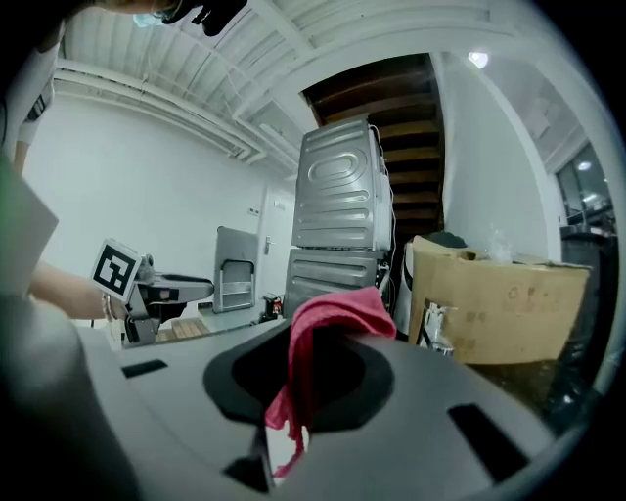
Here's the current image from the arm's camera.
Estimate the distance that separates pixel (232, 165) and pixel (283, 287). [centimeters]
I'd say 235 centimeters.
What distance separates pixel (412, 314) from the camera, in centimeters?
It's roughly 52 centimeters from the lens.
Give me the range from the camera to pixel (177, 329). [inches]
Maybe 48 inches.
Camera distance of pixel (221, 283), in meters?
Around 1.70 meters.
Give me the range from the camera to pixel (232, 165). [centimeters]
About 197 centimeters.
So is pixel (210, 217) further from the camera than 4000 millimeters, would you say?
No.
